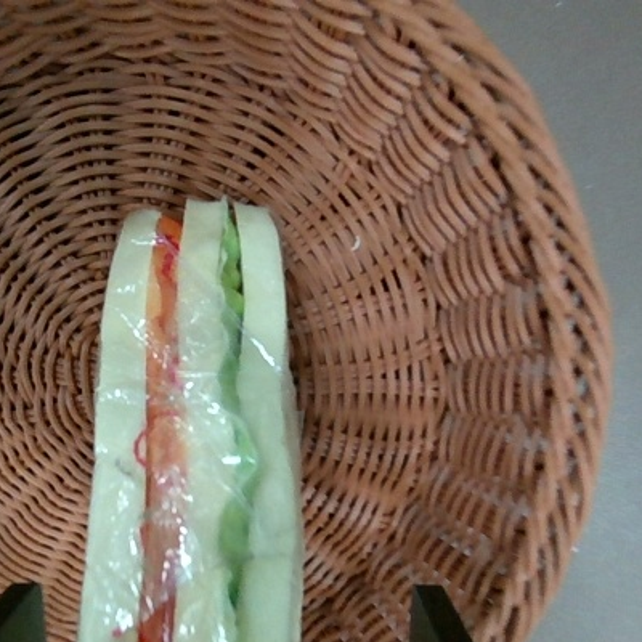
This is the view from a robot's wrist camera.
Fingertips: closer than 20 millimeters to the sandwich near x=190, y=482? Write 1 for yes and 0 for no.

0

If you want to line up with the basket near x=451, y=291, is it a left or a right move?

Right.

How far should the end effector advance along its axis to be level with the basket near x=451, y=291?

Approx. 52 millimeters.

